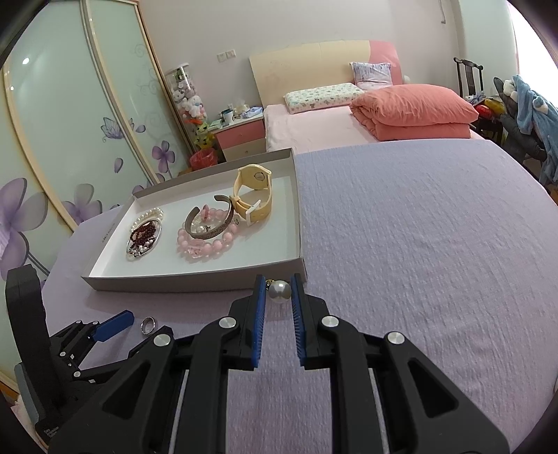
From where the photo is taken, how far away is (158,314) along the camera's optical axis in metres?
0.19

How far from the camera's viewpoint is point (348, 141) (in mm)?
1015

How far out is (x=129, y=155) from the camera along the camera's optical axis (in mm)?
1183

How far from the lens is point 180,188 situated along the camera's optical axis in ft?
1.14

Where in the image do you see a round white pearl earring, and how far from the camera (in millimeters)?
(279, 291), 122 millimeters

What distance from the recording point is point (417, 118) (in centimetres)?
79.8

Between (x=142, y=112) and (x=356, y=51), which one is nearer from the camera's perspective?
(x=142, y=112)

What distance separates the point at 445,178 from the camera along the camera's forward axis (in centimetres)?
23.1

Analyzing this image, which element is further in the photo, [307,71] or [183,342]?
[307,71]

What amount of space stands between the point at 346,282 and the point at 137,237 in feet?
0.97

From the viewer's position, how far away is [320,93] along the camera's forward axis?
1.52 meters

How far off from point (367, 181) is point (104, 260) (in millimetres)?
422

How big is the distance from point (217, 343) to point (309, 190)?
23.8 cm

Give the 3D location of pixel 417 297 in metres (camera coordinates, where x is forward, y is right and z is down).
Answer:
(0.143, 0.113, 0.057)

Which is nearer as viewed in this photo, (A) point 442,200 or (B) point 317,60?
(A) point 442,200

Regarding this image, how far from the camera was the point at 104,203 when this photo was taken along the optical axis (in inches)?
36.90

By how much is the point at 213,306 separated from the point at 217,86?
217.1 centimetres

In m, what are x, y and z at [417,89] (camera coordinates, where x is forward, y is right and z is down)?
(0.822, 0.769, -0.760)
